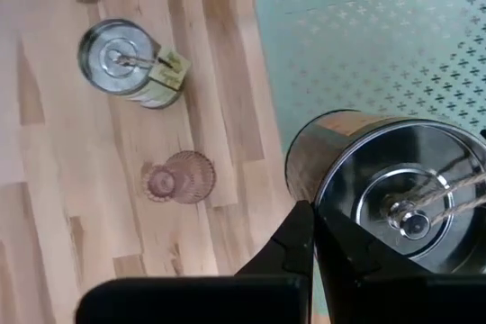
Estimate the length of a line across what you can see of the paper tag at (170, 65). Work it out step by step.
Real span ≈ 3.5 cm
Endpoints: (163, 82), (177, 53)
Span in the image = √((177 − 163)² + (82 − 53)²) = 32 px
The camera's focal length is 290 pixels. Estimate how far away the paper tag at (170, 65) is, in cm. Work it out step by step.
Distance = focal length × real span / span in the image = 290 × 3.5 / 32 = 31.7 cm
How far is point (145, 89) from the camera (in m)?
0.301
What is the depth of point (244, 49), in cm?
38.1
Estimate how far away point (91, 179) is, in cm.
38.0
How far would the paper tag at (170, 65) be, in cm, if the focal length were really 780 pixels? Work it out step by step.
Distance = focal length × real span / span in the image = 780 × 3.5 / 32 = 85.3 cm
